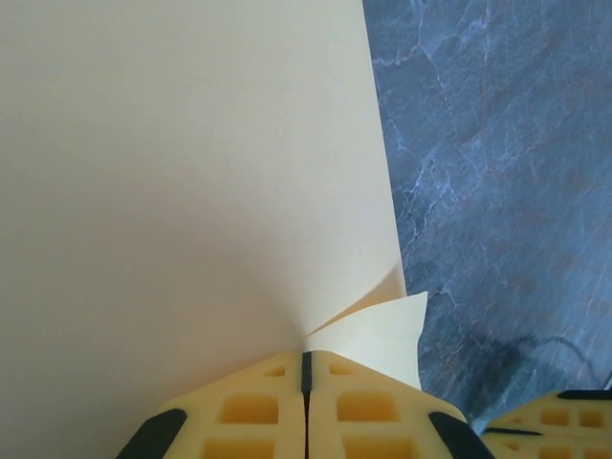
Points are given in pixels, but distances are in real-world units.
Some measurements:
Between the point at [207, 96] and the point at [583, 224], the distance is 23 centimetres.
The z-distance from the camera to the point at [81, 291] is 6 centimetres.
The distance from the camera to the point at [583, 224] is 21 centimetres.
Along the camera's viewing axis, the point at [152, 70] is 6 centimetres out.
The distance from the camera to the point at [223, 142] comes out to 7 centimetres.
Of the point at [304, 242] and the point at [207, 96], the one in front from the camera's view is the point at [207, 96].
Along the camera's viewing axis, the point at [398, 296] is 12 centimetres out.
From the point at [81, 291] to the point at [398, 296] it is 9 centimetres.
